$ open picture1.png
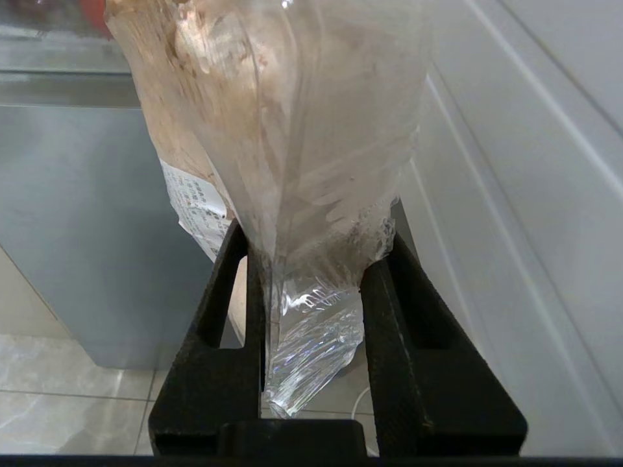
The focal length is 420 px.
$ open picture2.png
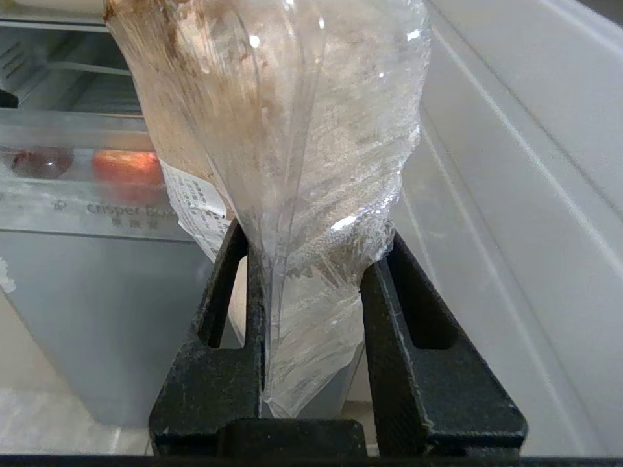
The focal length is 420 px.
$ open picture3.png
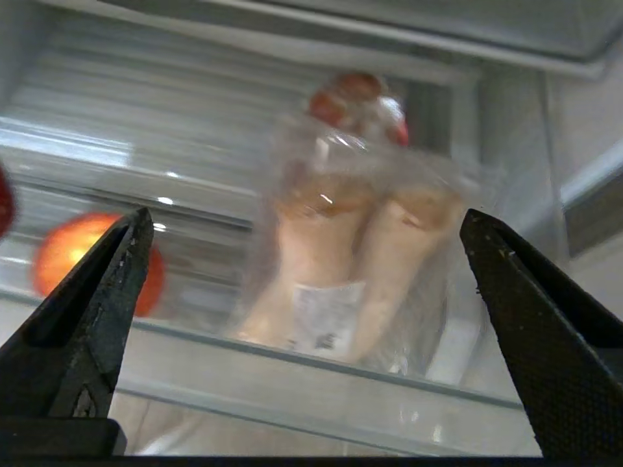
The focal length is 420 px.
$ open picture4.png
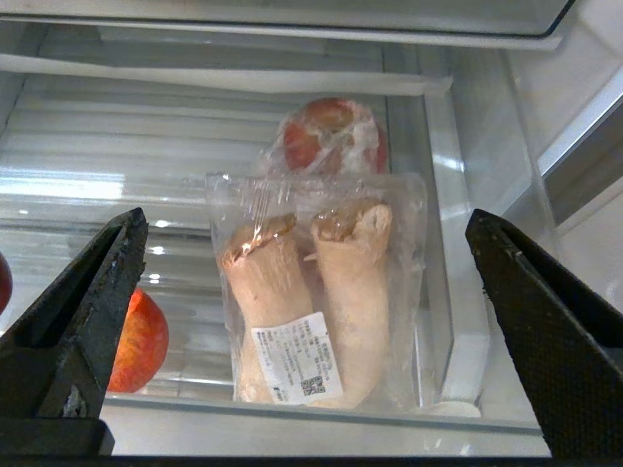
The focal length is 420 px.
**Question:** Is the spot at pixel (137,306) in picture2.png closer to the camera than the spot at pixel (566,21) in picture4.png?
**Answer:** No.

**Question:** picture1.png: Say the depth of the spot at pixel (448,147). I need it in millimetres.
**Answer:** 282 mm.

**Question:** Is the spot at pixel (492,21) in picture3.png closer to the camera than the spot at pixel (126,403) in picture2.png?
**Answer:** Yes.

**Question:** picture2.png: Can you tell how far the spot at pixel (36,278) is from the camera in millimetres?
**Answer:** 651 mm.

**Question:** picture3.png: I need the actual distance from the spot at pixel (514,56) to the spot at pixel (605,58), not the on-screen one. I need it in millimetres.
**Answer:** 42 mm.

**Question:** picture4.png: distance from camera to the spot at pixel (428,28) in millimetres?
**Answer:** 264 mm.

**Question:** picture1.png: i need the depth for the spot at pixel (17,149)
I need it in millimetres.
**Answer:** 515 mm.

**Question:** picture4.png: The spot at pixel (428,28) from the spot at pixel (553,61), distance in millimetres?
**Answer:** 72 mm.

